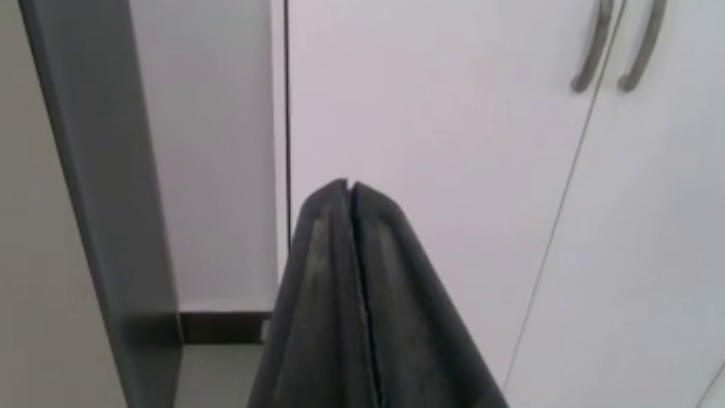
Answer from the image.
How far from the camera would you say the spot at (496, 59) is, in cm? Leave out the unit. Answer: 53.5
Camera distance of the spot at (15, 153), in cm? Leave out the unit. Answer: 54.0
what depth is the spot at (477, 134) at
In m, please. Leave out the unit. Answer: 0.577
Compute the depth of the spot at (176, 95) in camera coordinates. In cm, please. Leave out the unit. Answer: 83.1
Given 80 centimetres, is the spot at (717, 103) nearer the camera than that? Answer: yes
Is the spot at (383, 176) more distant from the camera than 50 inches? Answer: no
